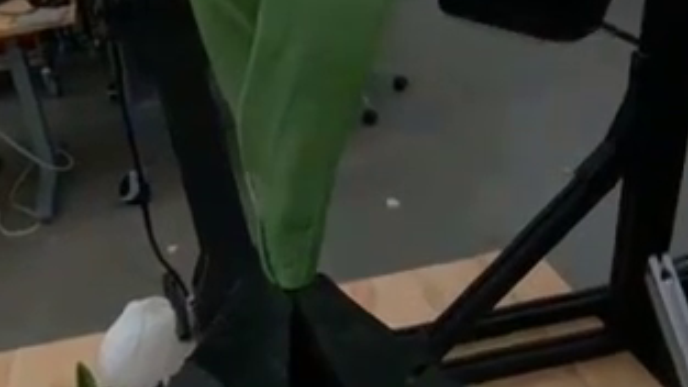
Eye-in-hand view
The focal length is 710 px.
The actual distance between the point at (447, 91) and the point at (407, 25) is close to ninety-nine centimetres.
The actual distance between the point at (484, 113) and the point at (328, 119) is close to three hundred thirteen centimetres.
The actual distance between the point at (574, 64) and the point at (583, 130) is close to seventy centimetres.
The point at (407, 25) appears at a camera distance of four hundred twenty-three centimetres.
